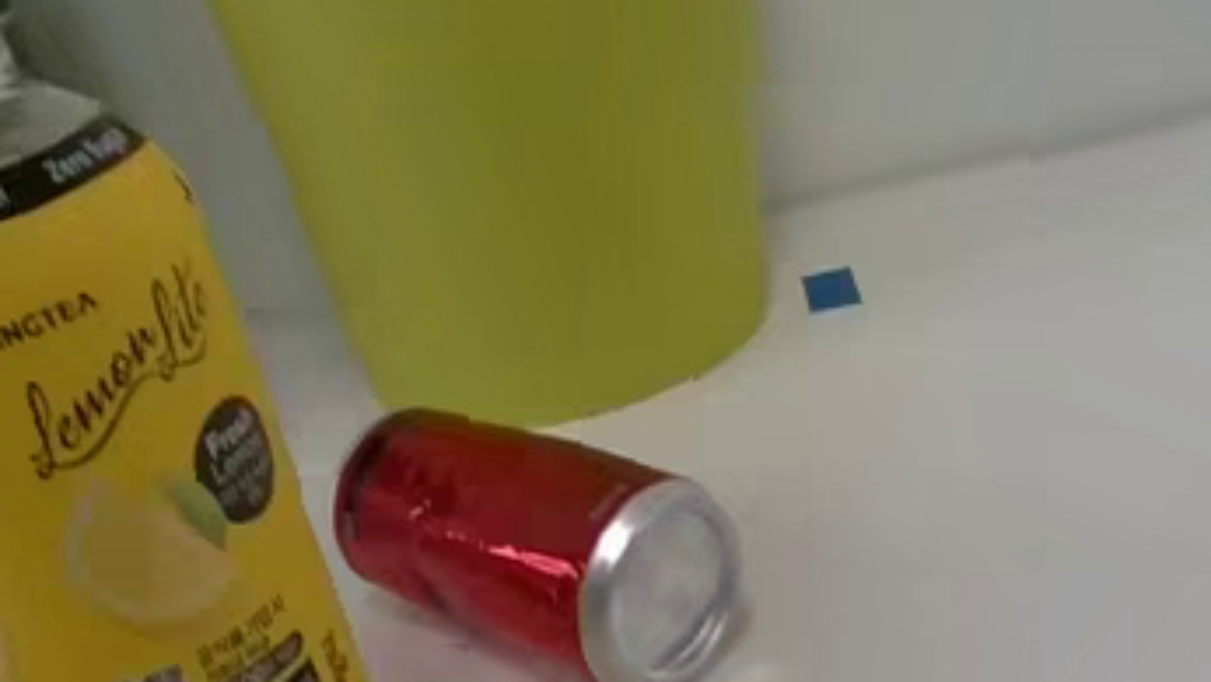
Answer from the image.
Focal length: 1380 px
For a 5 inches opening, is the red can at (614, 575) narrow enough? Answer: yes
Find the real distance, not the image one, between the yellow bottle at (33, 347) and the red can at (614, 575). Use inches. Answer: 6.0 inches
